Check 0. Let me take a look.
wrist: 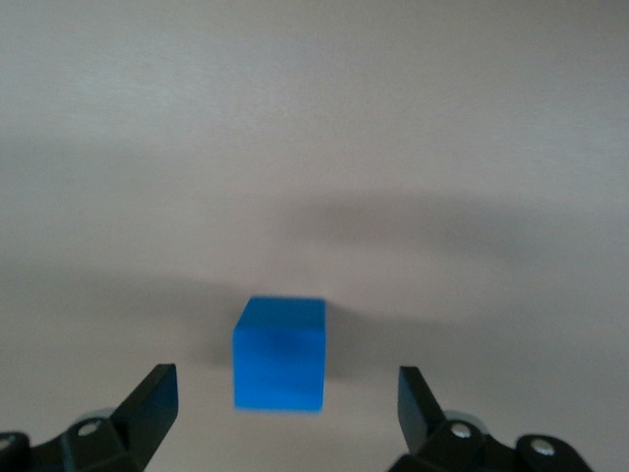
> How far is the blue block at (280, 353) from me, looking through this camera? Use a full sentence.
The range from the camera to the blue block at (280, 353) is 20.7 cm.
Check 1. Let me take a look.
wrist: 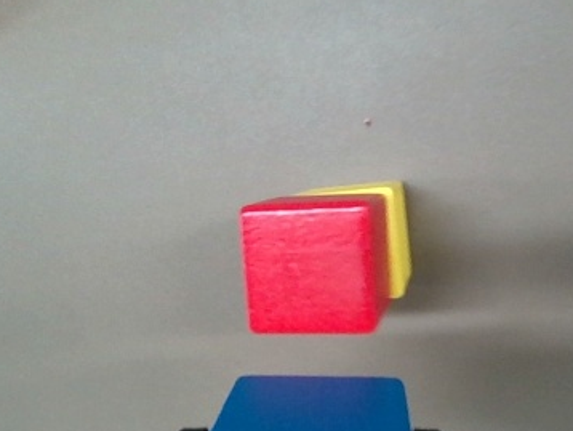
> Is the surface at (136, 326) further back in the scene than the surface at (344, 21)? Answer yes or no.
Yes.
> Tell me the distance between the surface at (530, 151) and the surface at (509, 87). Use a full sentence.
Measured in 3D, the distance from the surface at (530, 151) to the surface at (509, 87) is 3.3 cm.
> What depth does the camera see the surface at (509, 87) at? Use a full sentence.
The z-distance from the camera to the surface at (509, 87) is 29.1 cm.
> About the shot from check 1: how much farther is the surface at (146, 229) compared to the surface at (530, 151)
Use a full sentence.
How much farther the surface at (146, 229) is than the surface at (530, 151) from the camera: 6.2 cm.
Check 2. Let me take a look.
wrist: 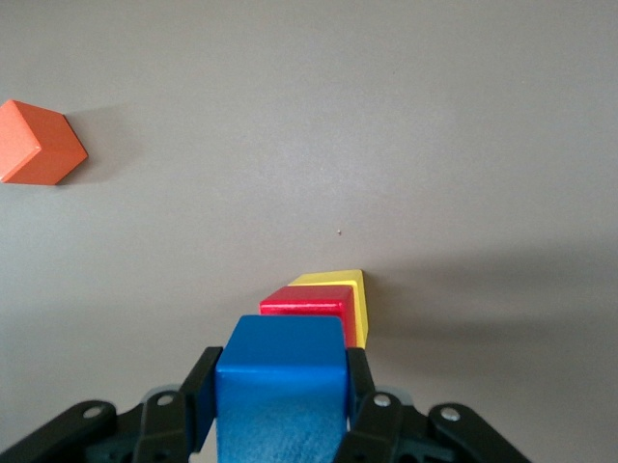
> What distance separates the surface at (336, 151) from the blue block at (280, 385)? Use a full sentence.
The real-world distance between the surface at (336, 151) and the blue block at (280, 385) is approximately 19.7 cm.
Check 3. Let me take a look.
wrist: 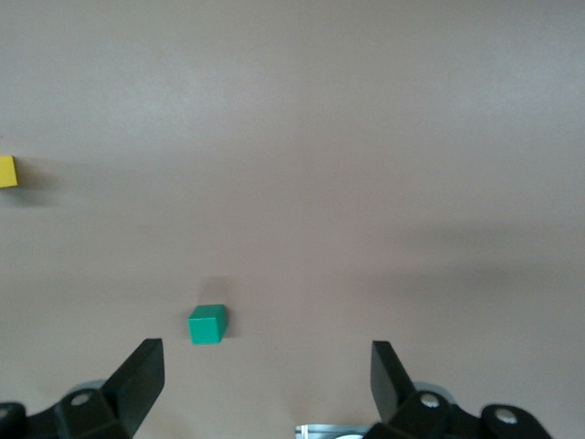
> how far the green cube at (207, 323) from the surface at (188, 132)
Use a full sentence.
The surface at (188, 132) lies at a distance from the green cube at (207, 323) of about 31.4 cm.
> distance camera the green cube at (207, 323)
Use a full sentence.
From the viewpoint of this photo, the green cube at (207, 323) is 58.6 cm away.
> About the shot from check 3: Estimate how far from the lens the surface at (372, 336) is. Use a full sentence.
From the lens, the surface at (372, 336) is about 62.9 cm away.
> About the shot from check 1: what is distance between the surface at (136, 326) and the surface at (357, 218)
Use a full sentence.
Measured point to point, the surface at (136, 326) and the surface at (357, 218) are 21.7 cm apart.
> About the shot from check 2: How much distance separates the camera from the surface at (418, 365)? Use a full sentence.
From where the picture was taken, the surface at (418, 365) is about 29.2 cm away.
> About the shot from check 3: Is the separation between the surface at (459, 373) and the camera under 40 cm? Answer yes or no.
No.
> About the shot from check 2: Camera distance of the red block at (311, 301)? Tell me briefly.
The depth of the red block at (311, 301) is 20.6 cm.
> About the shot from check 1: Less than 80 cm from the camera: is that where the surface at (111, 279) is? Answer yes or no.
Yes.
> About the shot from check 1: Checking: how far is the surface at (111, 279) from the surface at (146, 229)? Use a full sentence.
In the real scene, the surface at (111, 279) and the surface at (146, 229) are separated by 3.7 cm, point to point.
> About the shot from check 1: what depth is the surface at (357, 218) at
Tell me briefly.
The surface at (357, 218) is at a depth of 18.4 cm.
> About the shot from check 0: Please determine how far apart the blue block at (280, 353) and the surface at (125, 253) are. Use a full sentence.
As the crow flies, the blue block at (280, 353) to the surface at (125, 253) is 12.2 cm.
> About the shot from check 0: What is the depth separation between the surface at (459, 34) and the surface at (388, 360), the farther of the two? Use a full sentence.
From the camera, the surface at (388, 360) is more distant than the surface at (459, 34) by 4.5 cm.
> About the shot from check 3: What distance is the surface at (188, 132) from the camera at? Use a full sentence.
The camera sees the surface at (188, 132) at a depth of 56.6 cm.
